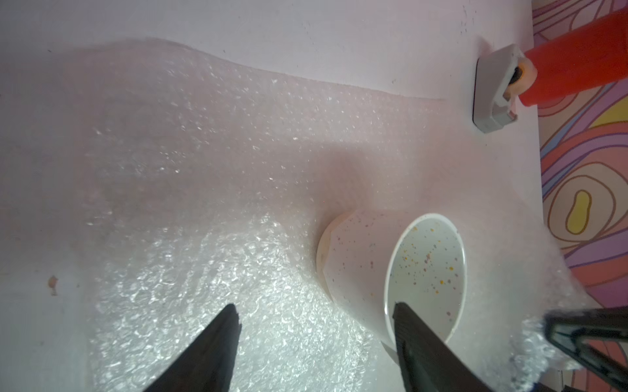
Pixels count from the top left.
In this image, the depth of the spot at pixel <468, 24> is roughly 36.0 cm.
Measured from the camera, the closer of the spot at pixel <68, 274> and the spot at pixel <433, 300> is the spot at pixel <68, 274>.
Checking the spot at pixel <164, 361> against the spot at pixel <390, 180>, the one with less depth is the spot at pixel <164, 361>.
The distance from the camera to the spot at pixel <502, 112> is 33.0 cm.
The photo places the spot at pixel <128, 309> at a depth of 13.9 cm.
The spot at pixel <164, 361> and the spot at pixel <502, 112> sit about 47.9 cm from each other.
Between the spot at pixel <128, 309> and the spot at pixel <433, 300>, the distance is 21.9 cm.
